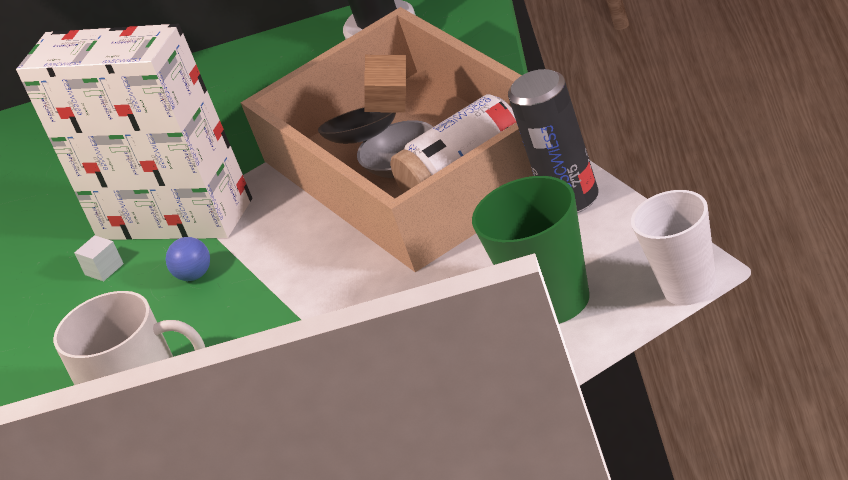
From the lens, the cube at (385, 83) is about 2.15 m away.
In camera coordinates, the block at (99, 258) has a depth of 2.19 m.
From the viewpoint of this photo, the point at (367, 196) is 2.05 m away.
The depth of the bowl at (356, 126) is 2.23 m.
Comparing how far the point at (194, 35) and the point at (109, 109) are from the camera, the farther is the point at (194, 35).
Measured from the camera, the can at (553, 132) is 2.00 m away.
